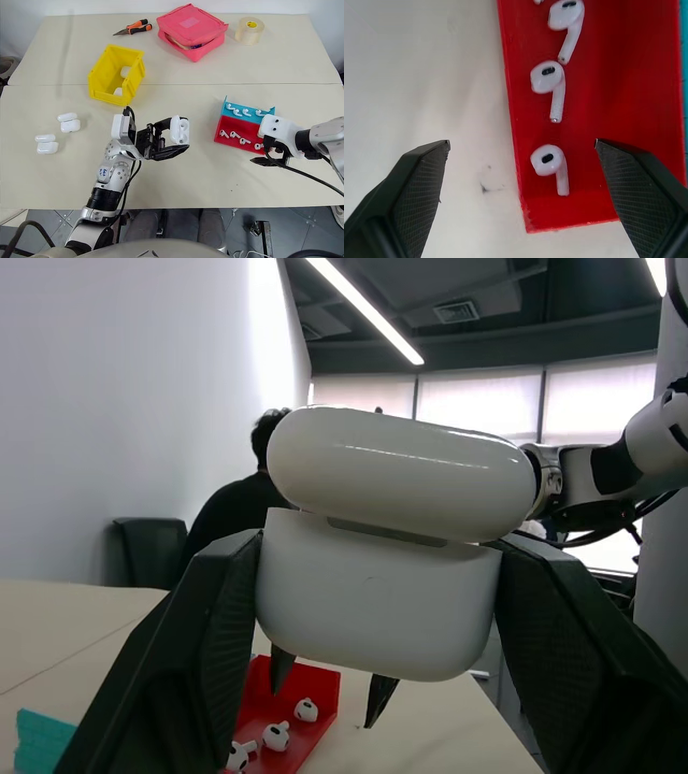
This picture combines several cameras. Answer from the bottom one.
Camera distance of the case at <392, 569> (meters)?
Roughly 0.084 m.
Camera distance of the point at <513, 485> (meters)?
Roughly 0.074 m.
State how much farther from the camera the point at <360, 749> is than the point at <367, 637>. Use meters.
Roughly 0.225 m.
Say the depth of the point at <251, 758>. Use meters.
Roughly 0.273 m.
